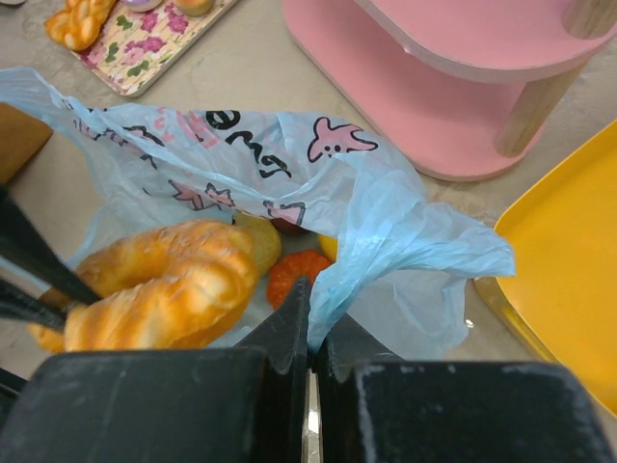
- Is the point at (513, 112) less than 700 mm out from the lens? (yes/no)
- Yes.
- Is the point at (459, 169) less than 800 mm out from the lens? (yes/no)
- Yes.
- Is the point at (30, 309) less than 400 mm out from the lens? (yes/no)
- Yes.
- Is the point at (145, 274) less than 500 mm out from the lens? (yes/no)
- Yes.
- Is the point at (188, 73) less than 700 mm out from the lens? (yes/no)
- Yes.
